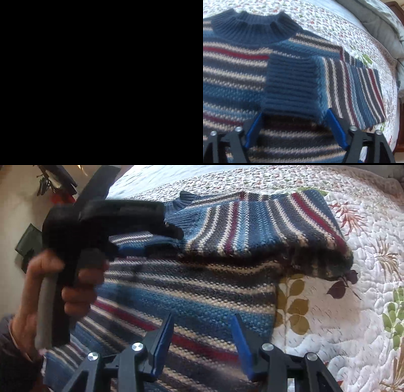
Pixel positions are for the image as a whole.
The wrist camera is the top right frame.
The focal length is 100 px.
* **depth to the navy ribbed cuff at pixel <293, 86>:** 11.9 cm
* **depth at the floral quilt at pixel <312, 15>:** 23.5 cm
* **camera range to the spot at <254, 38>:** 13.2 cm
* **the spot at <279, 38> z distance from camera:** 15.2 cm
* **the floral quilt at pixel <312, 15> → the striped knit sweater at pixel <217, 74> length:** 27.2 cm
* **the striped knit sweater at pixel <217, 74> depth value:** 9.3 cm
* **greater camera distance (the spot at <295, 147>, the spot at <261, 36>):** the spot at <261, 36>
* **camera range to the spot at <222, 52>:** 10.2 cm
